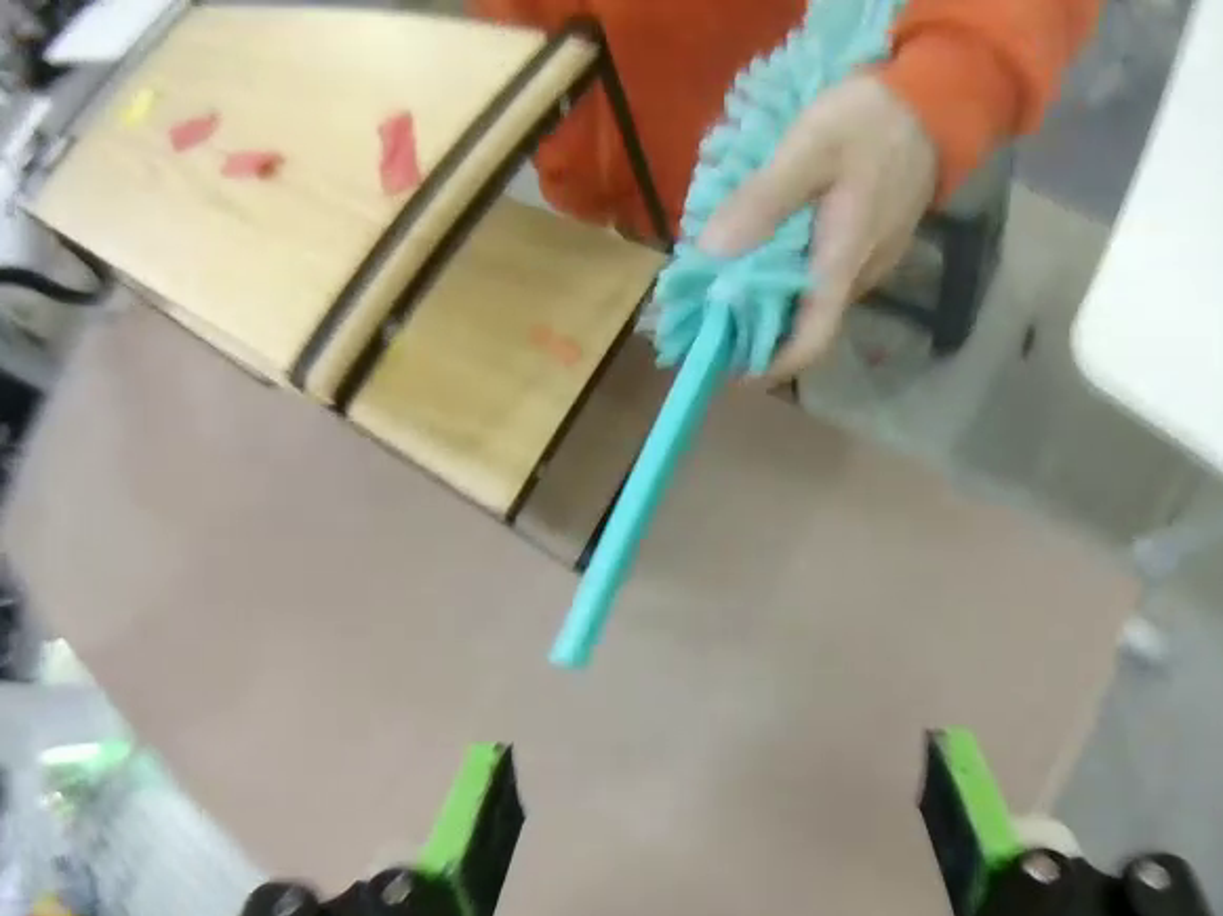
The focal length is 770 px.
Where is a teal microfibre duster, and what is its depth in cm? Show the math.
Location: (727, 310)
Edge pixels: (659, 309), (774, 348)
Apparent size = √((774 - 659)² + (348 - 309)²) = 121 px
True size ≈ 4.7 cm
Depth = focal length × true size / apparent size = 770 × 4.7 / 121 = 29.9 cm
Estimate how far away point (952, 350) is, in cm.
136.7
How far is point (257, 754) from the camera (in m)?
0.664
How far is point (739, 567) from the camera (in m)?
0.577
